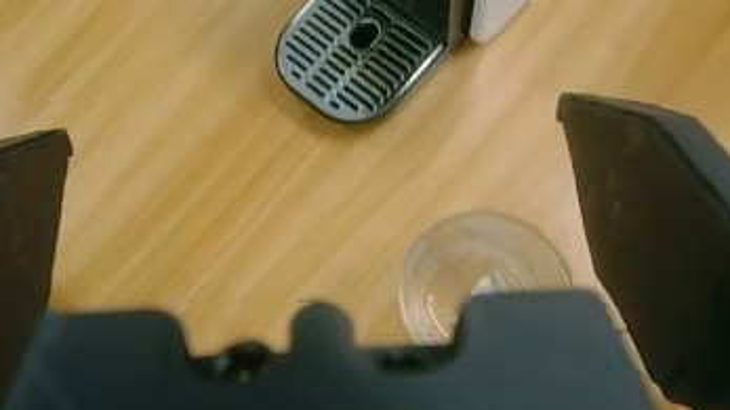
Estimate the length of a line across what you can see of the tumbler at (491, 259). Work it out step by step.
Actual size ≈ 8.7 cm
Edges: (399, 299), (546, 237)
Size in pixels = √((546 − 399)² + (299 − 237)²) = 160 px
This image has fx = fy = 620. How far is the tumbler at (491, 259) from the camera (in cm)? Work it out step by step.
Depth = focal length × actual size / size in pixels = 620 × 8.7 / 160 = 33.7 cm
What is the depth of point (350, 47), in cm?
36.4
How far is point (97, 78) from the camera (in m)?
0.416
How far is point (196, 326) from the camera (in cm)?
36.2
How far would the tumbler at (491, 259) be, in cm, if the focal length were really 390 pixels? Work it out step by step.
Depth = focal length × actual size / size in pixels = 390 × 8.7 / 160 = 21.2 cm
